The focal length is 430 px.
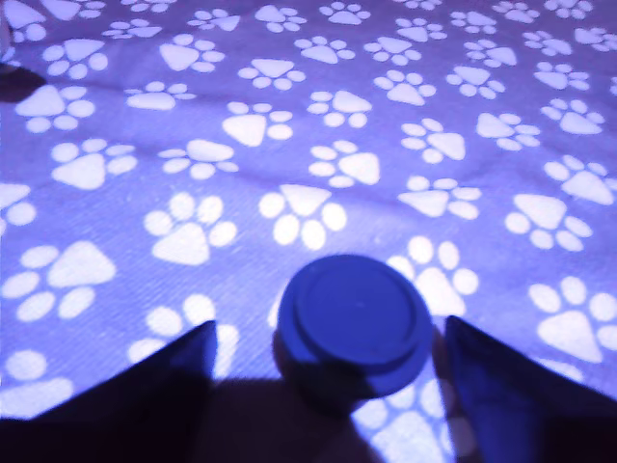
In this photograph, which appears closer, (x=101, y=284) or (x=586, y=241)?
(x=101, y=284)

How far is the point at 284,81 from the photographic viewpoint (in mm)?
229

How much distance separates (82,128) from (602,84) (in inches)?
11.16

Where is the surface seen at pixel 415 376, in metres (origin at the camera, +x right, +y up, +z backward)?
(0.022, -0.031, -0.094)

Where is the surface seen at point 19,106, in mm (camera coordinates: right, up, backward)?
(-130, 58, -195)

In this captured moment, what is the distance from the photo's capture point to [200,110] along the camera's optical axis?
0.204 metres

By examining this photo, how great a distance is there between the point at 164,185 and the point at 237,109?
0.193 ft

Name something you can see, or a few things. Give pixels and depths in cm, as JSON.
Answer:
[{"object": "coffee capsule", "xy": [353, 322], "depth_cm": 9.7}, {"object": "table", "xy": [289, 144], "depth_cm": 19.6}]

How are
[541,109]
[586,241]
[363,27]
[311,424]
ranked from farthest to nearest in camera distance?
[363,27], [541,109], [586,241], [311,424]

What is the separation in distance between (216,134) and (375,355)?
13.7 cm

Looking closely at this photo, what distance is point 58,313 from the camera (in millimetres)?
134

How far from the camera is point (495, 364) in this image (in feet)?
0.315

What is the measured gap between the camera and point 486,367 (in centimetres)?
9.9

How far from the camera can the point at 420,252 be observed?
0.528 feet

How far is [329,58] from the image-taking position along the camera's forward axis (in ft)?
0.814

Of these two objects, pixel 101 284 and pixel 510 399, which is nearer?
pixel 510 399

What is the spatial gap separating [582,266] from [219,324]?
13.5cm

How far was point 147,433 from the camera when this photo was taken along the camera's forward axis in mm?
88
